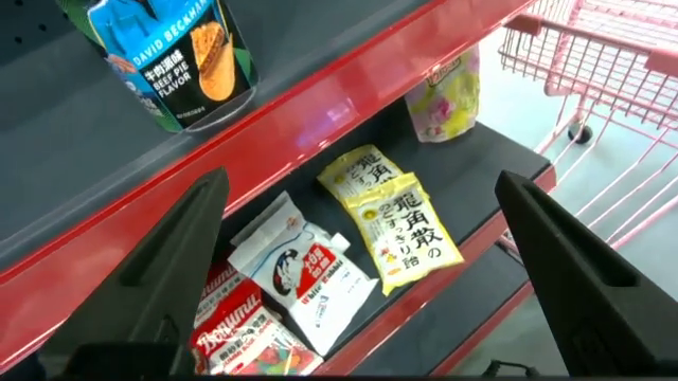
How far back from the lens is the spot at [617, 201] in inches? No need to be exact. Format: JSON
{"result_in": 42}
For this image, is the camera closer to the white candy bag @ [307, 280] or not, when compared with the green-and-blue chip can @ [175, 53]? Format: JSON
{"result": false}
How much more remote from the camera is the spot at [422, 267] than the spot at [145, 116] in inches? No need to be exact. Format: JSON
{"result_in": 13}
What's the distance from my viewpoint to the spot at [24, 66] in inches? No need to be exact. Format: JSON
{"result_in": 14}
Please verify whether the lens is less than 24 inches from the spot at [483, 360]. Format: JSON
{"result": false}
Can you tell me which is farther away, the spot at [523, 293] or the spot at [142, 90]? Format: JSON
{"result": "spot at [523, 293]"}
